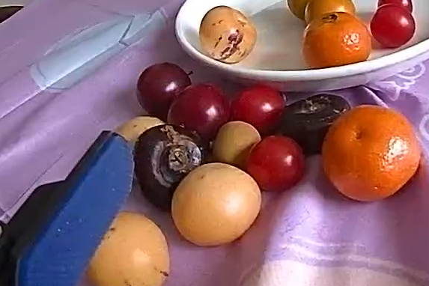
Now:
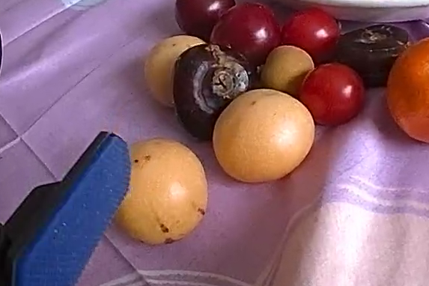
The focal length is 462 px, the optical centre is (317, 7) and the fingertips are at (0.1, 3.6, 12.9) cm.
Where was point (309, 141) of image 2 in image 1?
[256, 206]
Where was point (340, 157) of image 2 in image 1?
[282, 220]
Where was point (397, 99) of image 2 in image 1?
[330, 165]
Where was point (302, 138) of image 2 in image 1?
[248, 204]
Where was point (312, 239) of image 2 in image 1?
out of view
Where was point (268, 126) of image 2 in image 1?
[216, 196]
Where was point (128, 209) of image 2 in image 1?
[100, 271]
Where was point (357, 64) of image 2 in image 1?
[297, 134]
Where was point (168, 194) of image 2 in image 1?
[133, 260]
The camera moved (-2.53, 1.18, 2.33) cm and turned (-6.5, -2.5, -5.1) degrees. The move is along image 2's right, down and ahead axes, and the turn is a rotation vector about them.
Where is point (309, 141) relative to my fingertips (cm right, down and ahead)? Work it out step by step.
In image 1: (256, 206)
Lens distortion: too large to triangulate
Depth ≈ 19.9 cm
Right of the camera = (x - centre x) × depth / focal length = (309 - 317) × 19.9 / 462 = -0.3 cm
Down from the camera = (y - centre y) × depth / focal length = (141 - 7) × 19.9 / 462 = 5.8 cm
From the fingertips = (right, down, depth) - fingertips = (-0.3, 5.8, 19.9) - (0.1, 3.6, 12.9) = (-0.4, 2.2, 7.0) cm
Is that point where the fingertips would close? no
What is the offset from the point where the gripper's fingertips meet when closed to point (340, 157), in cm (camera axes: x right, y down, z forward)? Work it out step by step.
In image 1: (282, 220)
Lens distortion: too large to triangulate
Depth ≈ 18.8 cm
Right of the camera ≈ 0.9 cm
Down from the camera ≈ 6.4 cm
From the fingertips = (right, down, depth) - fingertips = (0.9, 6.4, 18.8) - (0.1, 3.6, 12.9) = (0.8, 2.8, 5.9) cm
Is that point where the fingertips would close? no
